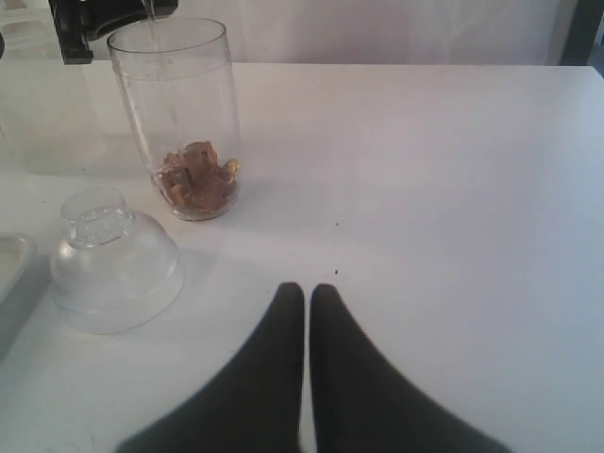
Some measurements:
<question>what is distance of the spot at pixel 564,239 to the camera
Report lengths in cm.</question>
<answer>around 37.2 centimeters</answer>
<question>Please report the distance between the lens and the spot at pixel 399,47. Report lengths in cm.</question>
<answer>around 70.4 centimeters</answer>
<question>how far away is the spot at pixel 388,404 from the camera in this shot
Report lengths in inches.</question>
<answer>around 2.7 inches</answer>
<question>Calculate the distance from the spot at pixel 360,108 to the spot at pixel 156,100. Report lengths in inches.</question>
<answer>around 12.3 inches</answer>
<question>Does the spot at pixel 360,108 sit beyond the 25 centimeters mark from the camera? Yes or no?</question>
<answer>yes</answer>
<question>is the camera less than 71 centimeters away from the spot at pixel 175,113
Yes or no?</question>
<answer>yes</answer>
